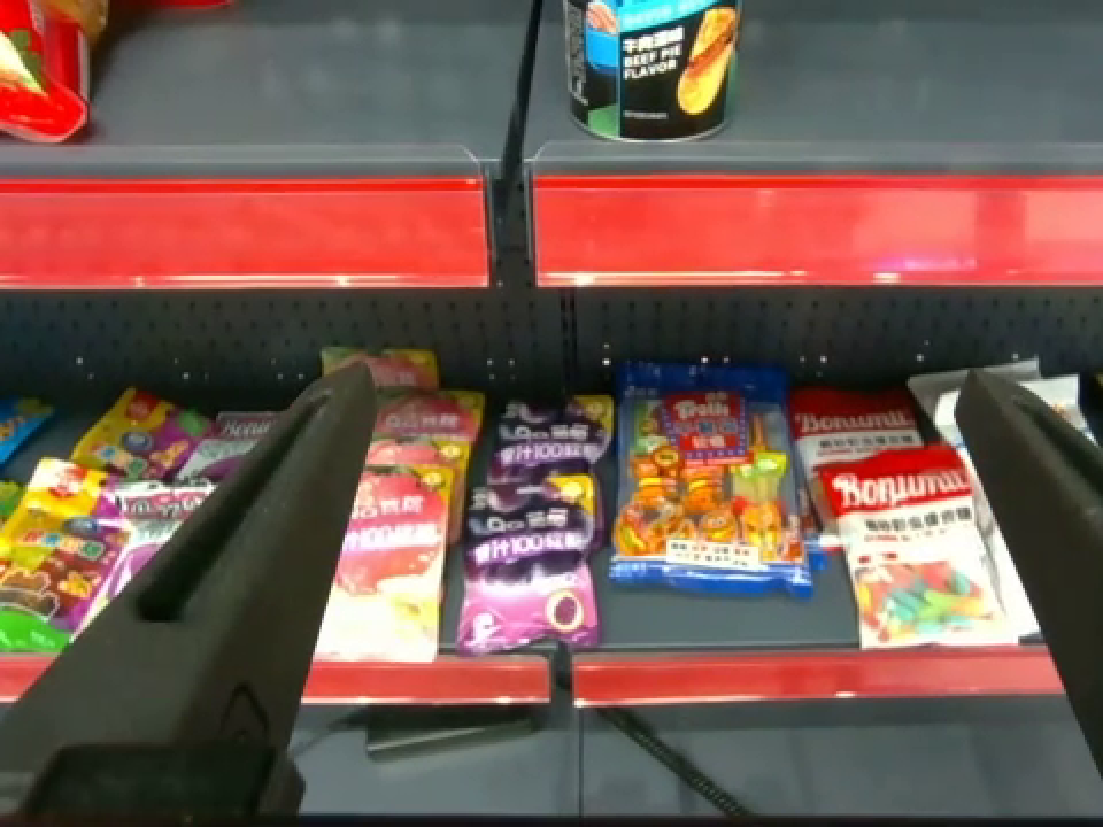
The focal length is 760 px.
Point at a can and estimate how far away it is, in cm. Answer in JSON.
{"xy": [649, 47], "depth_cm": 25.9}
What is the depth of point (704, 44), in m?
0.261
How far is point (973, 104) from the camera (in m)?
0.307
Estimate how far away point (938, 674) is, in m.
0.594
